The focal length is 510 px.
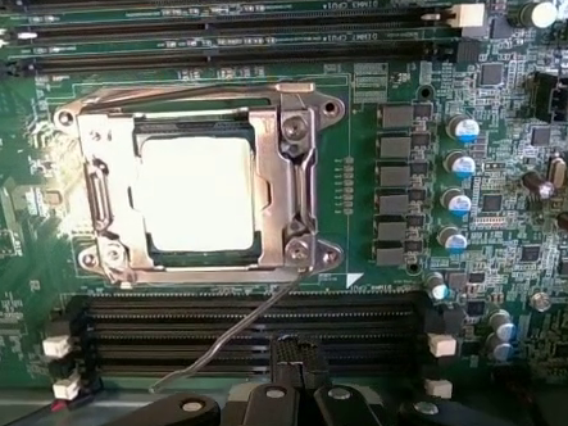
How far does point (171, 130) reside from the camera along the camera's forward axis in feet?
0.564

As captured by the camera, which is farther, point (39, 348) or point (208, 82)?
point (39, 348)

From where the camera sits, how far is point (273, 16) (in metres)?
0.162

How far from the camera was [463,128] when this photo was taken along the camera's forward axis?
168 millimetres

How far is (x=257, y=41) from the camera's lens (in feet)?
0.541

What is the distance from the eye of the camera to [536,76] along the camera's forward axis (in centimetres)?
17.0

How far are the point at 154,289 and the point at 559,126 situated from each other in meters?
0.160

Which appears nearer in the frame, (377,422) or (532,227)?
(377,422)

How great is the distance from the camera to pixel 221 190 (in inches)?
6.97

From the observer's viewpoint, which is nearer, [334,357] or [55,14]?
[55,14]

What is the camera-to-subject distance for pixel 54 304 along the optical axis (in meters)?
0.204

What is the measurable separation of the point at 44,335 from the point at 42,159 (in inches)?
3.08

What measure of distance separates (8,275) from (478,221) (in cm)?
18.5

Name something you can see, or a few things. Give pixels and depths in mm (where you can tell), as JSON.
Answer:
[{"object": "cpu", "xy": [199, 194], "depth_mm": 177}, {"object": "thin wire lever", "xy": [231, 331]}]

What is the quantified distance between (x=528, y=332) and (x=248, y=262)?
117 mm

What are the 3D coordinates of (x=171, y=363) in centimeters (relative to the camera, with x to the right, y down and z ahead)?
(-4.7, 6.3, 20.8)

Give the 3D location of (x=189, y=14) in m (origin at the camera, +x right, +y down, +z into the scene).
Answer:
(-0.031, -0.065, 0.161)

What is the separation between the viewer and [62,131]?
0.177m
